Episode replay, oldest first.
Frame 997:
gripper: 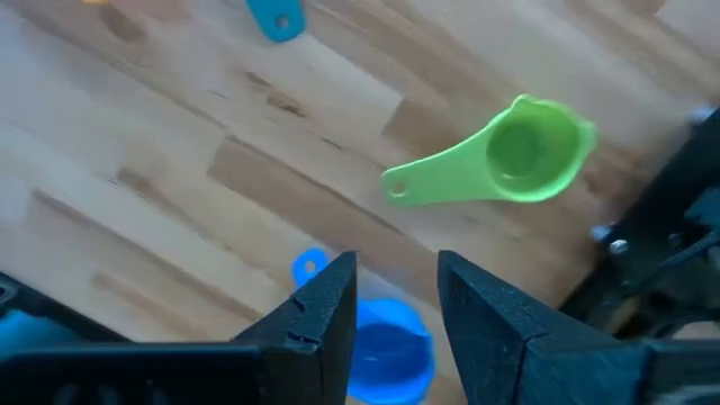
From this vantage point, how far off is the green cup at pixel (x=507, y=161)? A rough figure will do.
10 in
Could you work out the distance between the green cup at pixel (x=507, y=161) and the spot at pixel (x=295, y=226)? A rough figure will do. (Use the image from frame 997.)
7 in
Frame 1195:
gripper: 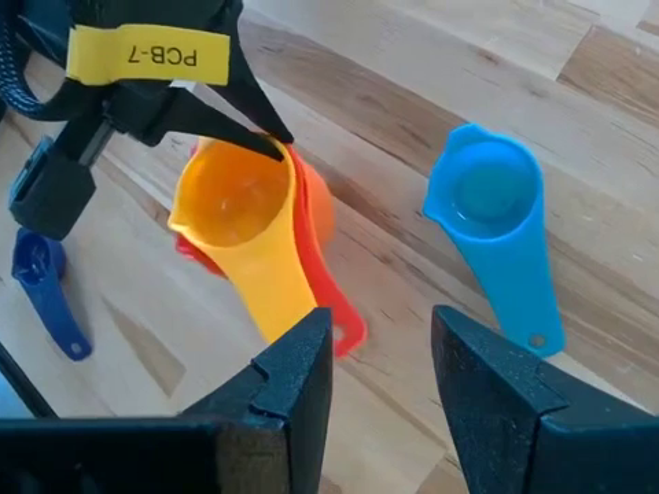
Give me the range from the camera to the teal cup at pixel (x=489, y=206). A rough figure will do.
10 in
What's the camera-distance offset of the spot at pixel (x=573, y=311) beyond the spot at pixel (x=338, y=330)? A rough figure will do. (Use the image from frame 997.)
9 in
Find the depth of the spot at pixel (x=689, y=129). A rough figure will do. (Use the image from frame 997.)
10 in
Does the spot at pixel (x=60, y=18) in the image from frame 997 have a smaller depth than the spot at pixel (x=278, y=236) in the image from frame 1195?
no
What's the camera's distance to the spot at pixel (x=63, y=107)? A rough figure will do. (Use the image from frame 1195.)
7 in
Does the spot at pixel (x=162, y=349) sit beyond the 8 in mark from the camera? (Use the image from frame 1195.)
yes
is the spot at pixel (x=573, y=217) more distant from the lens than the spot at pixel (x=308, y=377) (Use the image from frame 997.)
yes
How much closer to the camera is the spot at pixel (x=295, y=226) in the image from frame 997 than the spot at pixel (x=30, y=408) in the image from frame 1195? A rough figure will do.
6 in
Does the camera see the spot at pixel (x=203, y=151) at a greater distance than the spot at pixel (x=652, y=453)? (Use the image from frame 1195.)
yes
